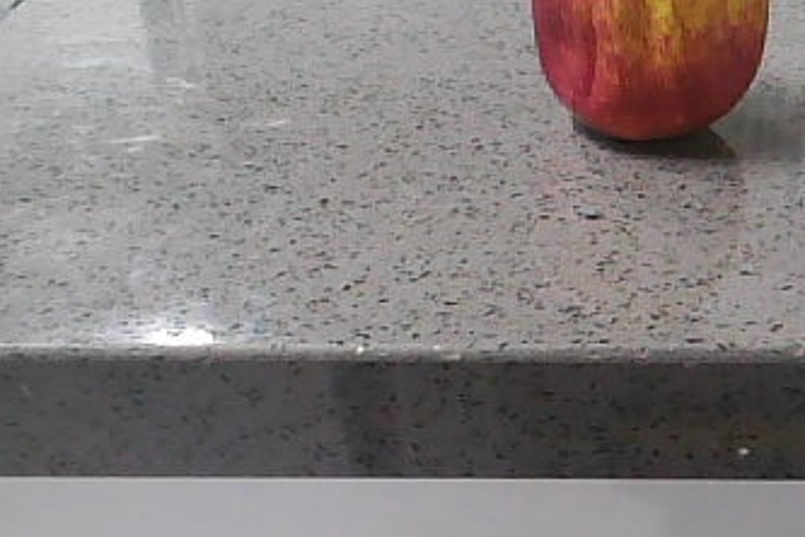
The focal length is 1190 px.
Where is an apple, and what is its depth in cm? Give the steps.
Position in the image: (649, 10)
Endpoints: (536, 27), (769, 1)
Size in pixels = √((769 − 536)² + (27 − 1)²) = 234 px
Real size ≈ 7.0 cm
Depth = focal length × real size / size in pixels = 1190 × 7.0 / 234 = 35.6 cm
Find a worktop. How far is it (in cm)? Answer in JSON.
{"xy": [247, 189], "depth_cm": 34.8}
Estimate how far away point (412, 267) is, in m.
0.312
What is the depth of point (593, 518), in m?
0.311
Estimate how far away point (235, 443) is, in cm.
29.4
